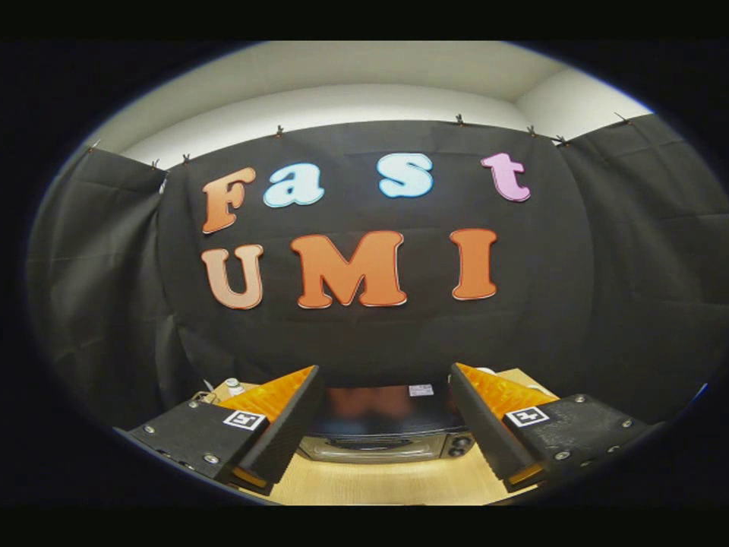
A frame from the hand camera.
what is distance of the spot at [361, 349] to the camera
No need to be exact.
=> Approximately 38 inches
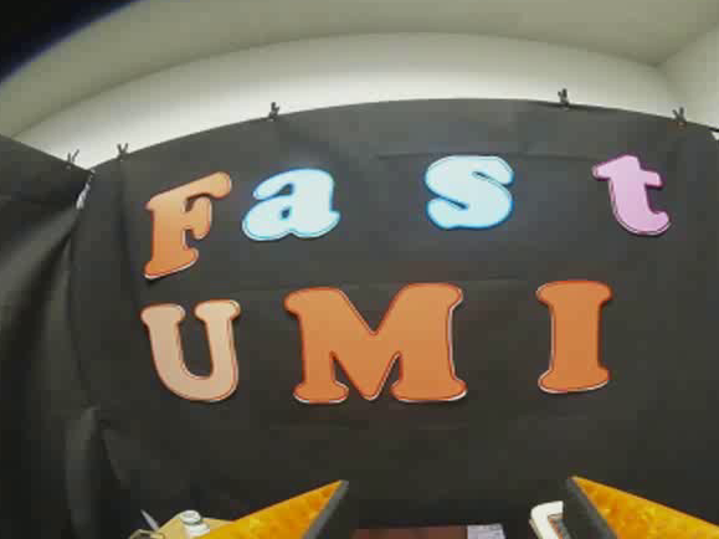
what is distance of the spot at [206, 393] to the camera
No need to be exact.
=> Approximately 41 inches
